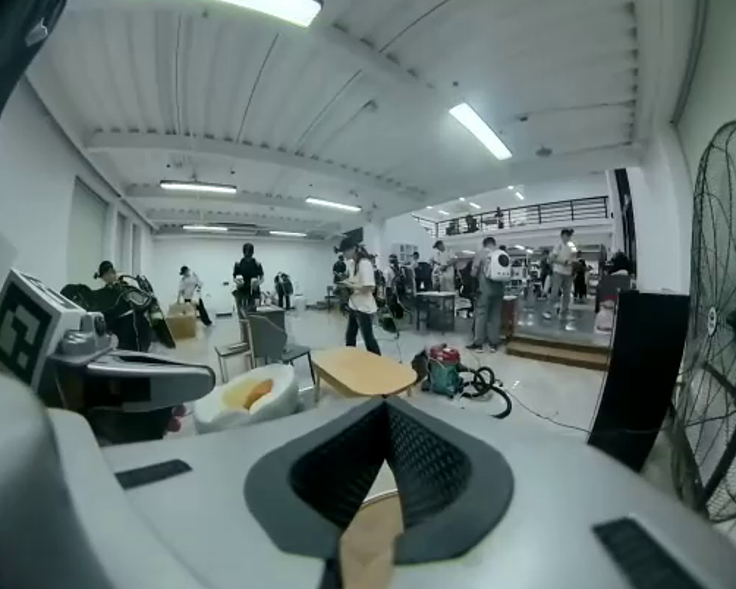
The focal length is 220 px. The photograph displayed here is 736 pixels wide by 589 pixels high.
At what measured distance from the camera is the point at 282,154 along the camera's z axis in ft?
9.077

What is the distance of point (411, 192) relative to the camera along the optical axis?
4317 millimetres

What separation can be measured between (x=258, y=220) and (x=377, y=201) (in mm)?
3459

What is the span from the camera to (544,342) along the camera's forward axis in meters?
2.605

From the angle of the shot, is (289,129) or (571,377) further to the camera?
(289,129)

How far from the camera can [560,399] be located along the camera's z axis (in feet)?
5.020

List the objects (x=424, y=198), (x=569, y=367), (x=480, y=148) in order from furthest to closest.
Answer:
(x=424, y=198), (x=480, y=148), (x=569, y=367)

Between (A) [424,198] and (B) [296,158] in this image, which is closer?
(B) [296,158]

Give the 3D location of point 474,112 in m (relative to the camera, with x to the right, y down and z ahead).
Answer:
(0.890, -1.591, 1.457)

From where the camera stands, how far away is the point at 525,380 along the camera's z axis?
2008mm

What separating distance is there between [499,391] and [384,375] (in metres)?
1.252

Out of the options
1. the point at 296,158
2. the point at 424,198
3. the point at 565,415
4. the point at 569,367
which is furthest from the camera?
the point at 424,198

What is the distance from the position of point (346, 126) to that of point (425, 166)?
1.552 m

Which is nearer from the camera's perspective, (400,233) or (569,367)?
(569,367)

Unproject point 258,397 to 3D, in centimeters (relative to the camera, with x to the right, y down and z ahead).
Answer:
(-84.7, 79.0, 154.9)

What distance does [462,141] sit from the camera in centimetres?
243.9

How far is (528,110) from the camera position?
5.203ft

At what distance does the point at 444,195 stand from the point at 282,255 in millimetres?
4653

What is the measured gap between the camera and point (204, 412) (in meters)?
1.356

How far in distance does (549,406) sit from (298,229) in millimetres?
6588

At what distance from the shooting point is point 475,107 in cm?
175.5

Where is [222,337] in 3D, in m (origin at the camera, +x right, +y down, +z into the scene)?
(-3.220, 0.952, 4.443)

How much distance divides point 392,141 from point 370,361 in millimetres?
2721
